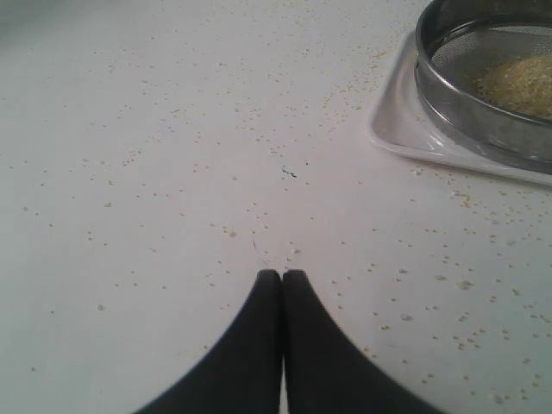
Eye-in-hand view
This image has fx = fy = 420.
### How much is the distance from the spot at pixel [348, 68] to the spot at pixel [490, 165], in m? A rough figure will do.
0.17 m

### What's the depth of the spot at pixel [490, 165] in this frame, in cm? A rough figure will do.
30 cm

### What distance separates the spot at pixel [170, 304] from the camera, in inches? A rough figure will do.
10 in

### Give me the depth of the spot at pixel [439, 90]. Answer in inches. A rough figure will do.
12 in

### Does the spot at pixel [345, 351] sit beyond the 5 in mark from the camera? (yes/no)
no

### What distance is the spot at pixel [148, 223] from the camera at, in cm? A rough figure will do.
30 cm

